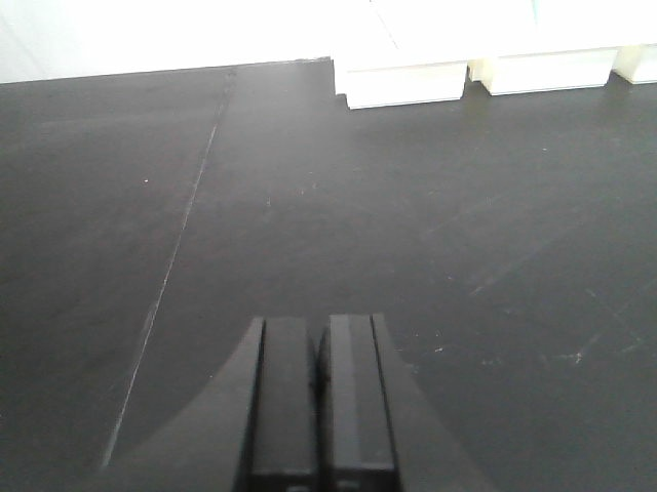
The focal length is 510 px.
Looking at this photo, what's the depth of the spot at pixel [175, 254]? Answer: approx. 38.5 cm
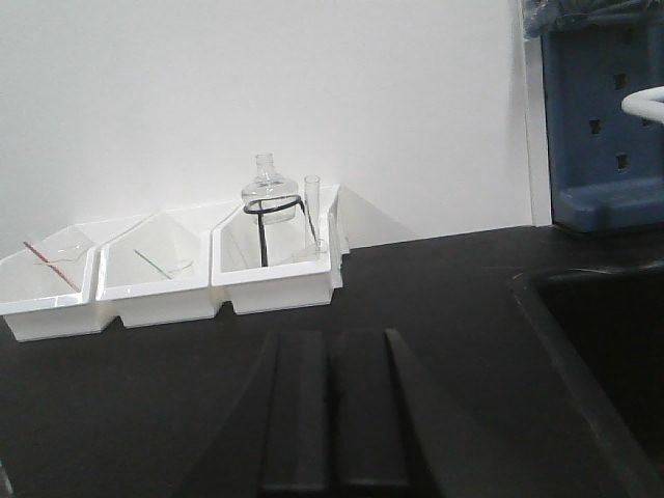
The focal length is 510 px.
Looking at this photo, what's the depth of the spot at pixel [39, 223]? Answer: approx. 90.3 cm
